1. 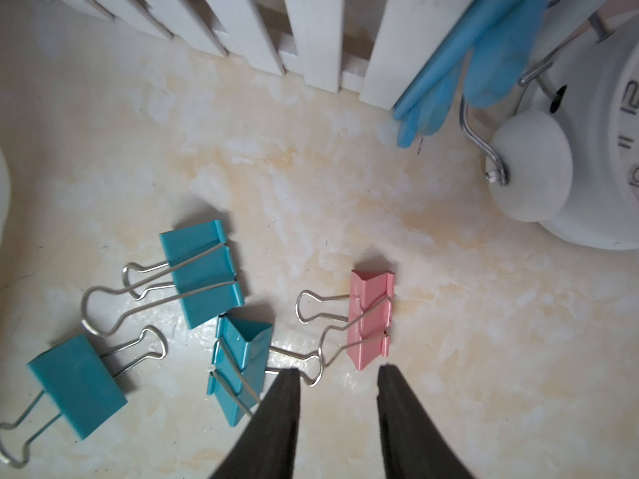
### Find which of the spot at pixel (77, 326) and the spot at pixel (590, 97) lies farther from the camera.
The spot at pixel (77, 326)

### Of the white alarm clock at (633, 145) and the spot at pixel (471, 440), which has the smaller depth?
The white alarm clock at (633, 145)

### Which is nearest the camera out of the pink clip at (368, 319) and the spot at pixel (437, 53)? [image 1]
The spot at pixel (437, 53)

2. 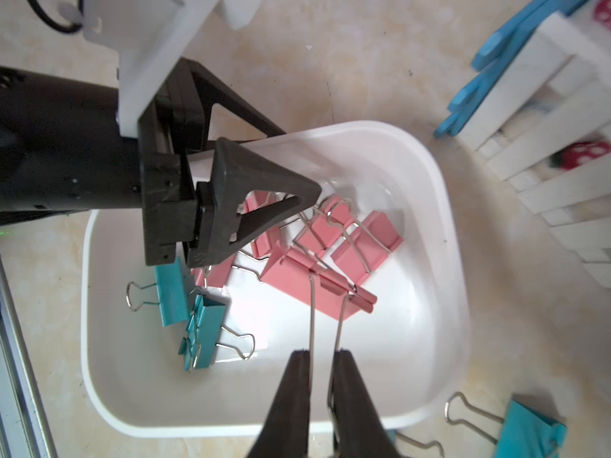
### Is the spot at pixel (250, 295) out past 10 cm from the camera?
Yes

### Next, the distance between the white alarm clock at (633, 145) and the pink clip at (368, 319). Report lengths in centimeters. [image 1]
14.0 cm

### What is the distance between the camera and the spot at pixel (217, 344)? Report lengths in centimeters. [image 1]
17.0 cm

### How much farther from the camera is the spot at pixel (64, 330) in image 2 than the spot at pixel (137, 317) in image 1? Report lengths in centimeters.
9.0 cm

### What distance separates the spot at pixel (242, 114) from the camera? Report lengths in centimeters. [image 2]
18.0 cm

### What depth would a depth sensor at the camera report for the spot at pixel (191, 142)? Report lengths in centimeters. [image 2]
13.5 cm

